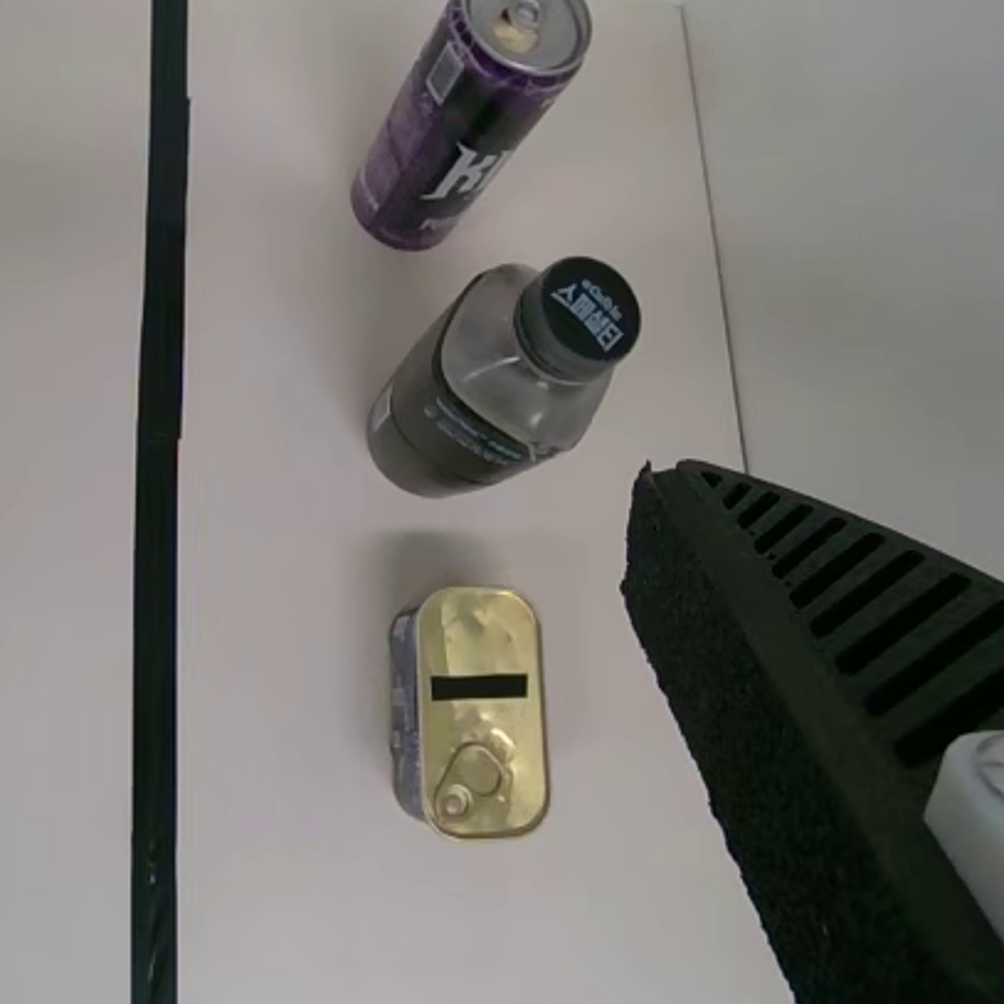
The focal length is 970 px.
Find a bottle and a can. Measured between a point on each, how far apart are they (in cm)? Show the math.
Bottle: at (499, 388), depth: about 34.8 cm
Can: at (509, 38), depth: about 36.7 cm
Offset in the image plane: about 13.4 cm
Depth offset = 36.7 - 34.8 = 1.9 cm
Total distance = sqrt(offset in the image plane^2 + depth offset^2) = sqrt(13.4^2 + 1.9^2) = 13.5 cm
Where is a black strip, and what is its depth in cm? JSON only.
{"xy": [154, 876], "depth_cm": 38.9}
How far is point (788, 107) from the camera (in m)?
0.509
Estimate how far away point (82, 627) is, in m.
0.407
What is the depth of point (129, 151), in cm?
47.1
